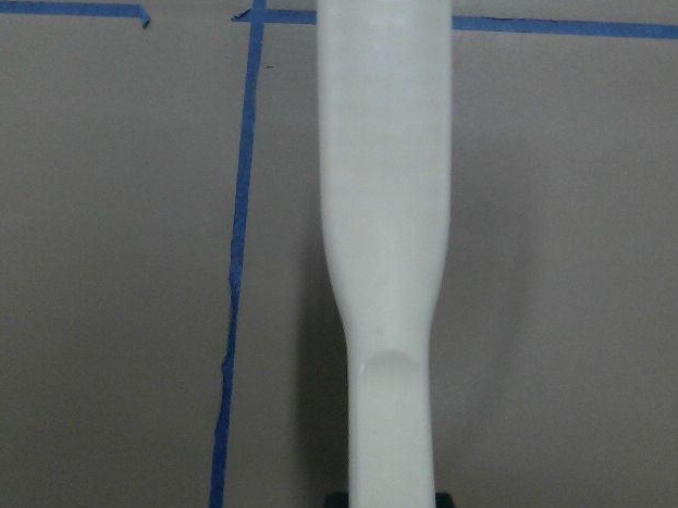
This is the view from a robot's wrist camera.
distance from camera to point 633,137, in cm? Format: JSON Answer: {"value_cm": 35.2}
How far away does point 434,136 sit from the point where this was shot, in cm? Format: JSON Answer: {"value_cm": 15.3}
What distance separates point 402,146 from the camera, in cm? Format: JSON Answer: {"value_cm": 15.0}
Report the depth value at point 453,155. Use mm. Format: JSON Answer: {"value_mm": 361}
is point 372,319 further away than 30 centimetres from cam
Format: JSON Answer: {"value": false}
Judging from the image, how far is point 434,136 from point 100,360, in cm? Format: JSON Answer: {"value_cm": 32.7}
